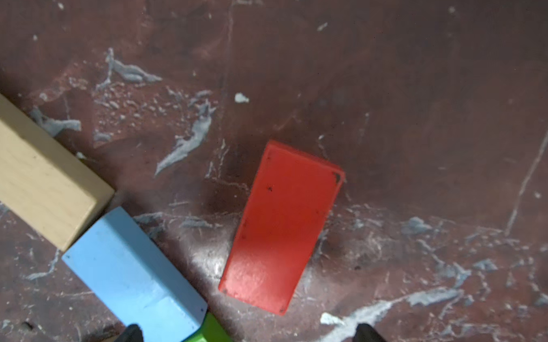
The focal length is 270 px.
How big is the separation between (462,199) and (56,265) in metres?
0.186

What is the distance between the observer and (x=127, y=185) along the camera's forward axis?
11.6cm

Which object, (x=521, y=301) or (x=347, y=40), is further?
(x=521, y=301)

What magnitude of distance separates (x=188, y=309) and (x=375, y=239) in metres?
0.085

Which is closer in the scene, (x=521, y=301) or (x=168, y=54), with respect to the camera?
(x=168, y=54)

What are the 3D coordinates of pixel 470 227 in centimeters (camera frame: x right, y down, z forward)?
(7.9, 2.2, 11.9)

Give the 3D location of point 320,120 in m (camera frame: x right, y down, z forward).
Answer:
(0.017, -0.018, 0.110)

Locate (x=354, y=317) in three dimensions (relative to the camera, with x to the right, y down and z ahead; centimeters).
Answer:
(3.6, 6.3, 12.8)

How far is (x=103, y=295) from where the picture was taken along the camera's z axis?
11.0 cm

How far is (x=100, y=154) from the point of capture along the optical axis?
0.113 meters

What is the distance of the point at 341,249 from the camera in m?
0.121

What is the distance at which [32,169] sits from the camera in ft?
0.326

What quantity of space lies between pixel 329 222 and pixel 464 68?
7.1 cm

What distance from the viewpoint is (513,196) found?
0.116m

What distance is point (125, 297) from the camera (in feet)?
0.361

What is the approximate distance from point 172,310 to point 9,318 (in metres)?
0.104

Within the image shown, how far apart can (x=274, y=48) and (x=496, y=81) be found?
0.080m

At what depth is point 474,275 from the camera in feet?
0.403

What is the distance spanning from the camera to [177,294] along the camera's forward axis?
0.114m

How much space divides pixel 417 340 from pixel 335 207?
0.237ft
